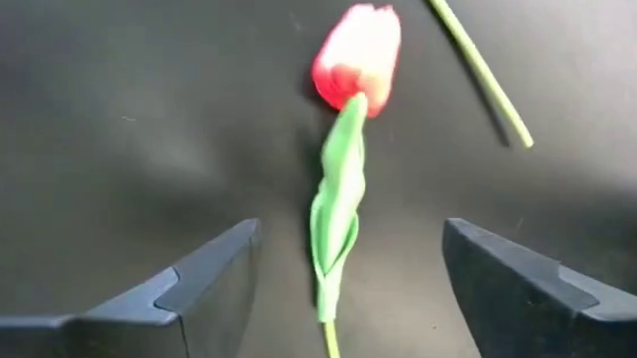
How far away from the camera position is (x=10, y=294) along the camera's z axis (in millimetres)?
172

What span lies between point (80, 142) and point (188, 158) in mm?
47

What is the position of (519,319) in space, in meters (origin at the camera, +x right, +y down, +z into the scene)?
(0.040, 0.028, 0.073)

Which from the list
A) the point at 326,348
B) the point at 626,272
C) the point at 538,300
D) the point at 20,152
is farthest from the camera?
the point at 626,272

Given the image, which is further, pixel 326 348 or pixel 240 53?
pixel 326 348

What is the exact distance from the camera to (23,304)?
0.173 metres

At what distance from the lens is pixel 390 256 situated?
0.677 ft

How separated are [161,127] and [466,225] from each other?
5.61 inches

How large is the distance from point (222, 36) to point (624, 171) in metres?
0.254

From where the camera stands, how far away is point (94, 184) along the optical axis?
174mm

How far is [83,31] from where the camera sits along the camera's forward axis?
0.167 metres

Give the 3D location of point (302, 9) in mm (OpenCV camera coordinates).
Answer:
(-8, -84, 184)

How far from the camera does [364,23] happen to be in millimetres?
166

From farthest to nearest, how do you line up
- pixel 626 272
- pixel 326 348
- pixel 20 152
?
pixel 626 272 → pixel 326 348 → pixel 20 152

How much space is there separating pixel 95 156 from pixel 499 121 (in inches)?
8.31

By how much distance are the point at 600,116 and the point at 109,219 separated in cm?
28.1

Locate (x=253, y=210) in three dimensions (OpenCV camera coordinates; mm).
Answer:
(-33, 16, 189)

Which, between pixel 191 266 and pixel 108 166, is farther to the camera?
pixel 108 166

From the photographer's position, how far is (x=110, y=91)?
171mm

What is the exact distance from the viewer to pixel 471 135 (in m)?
0.209

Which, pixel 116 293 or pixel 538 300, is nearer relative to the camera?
pixel 538 300

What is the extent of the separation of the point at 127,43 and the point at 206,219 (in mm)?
89

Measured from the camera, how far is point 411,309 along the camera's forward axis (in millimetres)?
212
